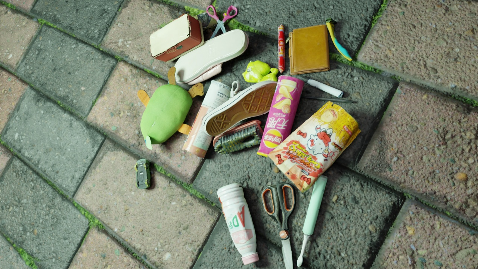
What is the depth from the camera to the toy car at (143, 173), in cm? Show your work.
Opposite edges: (141, 158), (144, 189)
Physical size parallel to the image plane: about 9.2 cm
Size in the image = sqrt((144 - 141)^2 + (189 - 158)^2) = 31 px
Focal length: about 340 px
Distance from the camera = focal length * physical size / size in the image = 340 * 9.2 / 31 = 100.9 cm
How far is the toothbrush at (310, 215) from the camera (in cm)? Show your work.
Opposite edges: (322, 175), (298, 266)
Physical size parallel to the image plane: about 22.6 cm
Size in the image = sqrt((322 - 298)^2 + (266 - 175)^2) = 94 px
Distance from the camera = focal length * physical size / size in the image = 340 * 22.6 / 94 = 81.7 cm
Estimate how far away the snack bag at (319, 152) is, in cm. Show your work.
Opposite edges: (284, 175), (348, 113)
Physical size parallel to the image plane: about 21.3 cm
Size in the image = sqrt((348 - 284)^2 + (175 - 113)^2) = 89 px
Distance from the camera = focal length * physical size / size in the image = 340 * 21.3 / 89 = 81.4 cm
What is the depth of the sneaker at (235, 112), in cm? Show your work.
Opposite edges: (202, 127), (274, 91)
Physical size parallel to the image plane: about 21.9 cm
Size in the image = sqrt((274 - 202)^2 + (127 - 91)^2) = 80 px
Distance from the camera = focal length * physical size / size in the image = 340 * 21.9 / 80 = 93.1 cm
